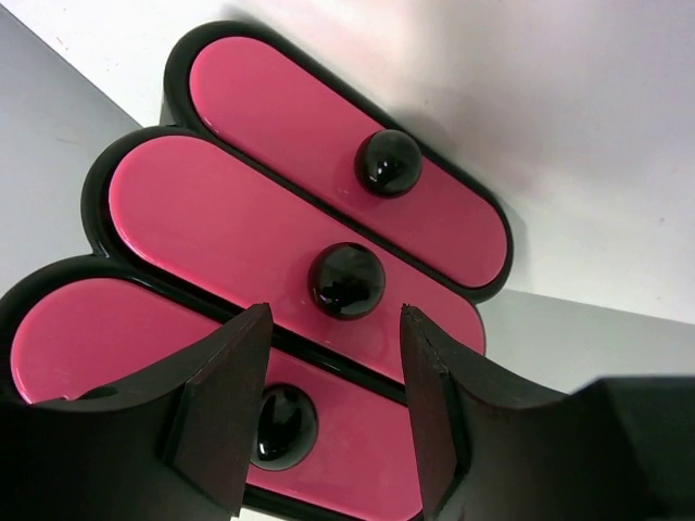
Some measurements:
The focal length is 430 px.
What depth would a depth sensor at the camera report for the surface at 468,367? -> 3.4 inches
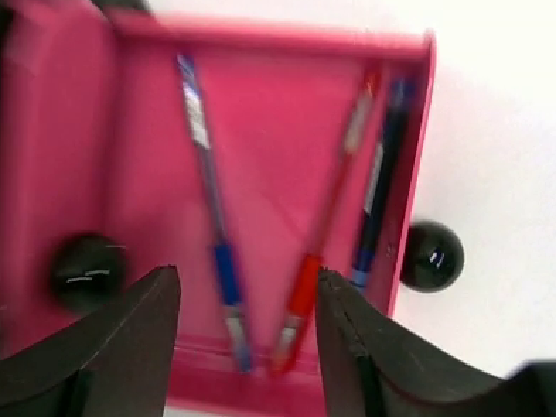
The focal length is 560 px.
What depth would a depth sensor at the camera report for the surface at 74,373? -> 3.1 inches
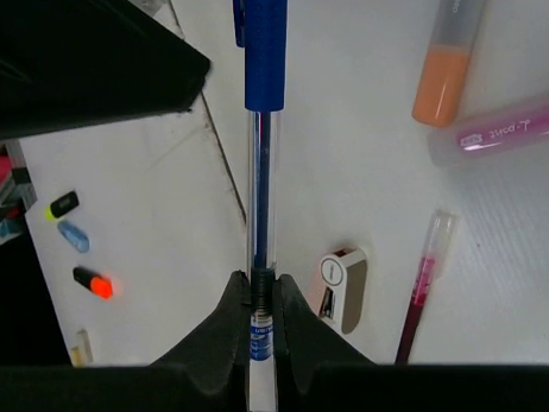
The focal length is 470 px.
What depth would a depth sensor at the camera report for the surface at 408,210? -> 12.5 inches
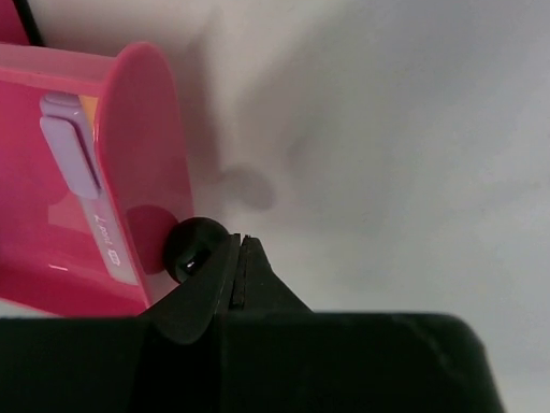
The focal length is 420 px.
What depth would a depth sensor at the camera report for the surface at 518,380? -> 8.3 inches
